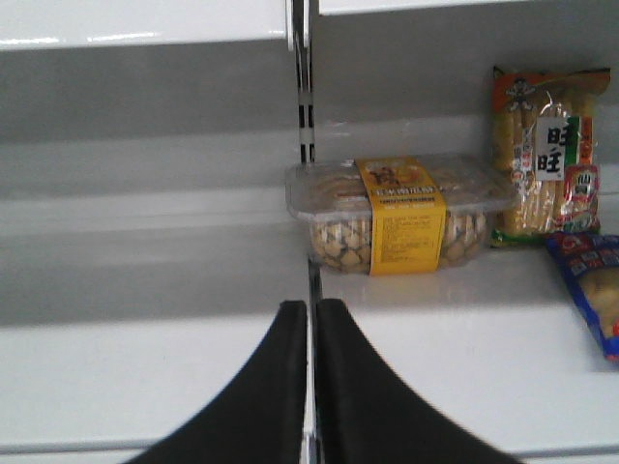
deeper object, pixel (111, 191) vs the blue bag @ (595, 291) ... pixel (111, 191)
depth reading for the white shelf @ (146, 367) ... 42.2 cm
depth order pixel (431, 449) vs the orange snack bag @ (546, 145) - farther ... the orange snack bag @ (546, 145)
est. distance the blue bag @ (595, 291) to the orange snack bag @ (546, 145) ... 18.3 cm
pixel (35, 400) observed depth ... 39.4 cm
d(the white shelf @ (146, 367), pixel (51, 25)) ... 29.7 cm
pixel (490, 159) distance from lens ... 61.9 cm
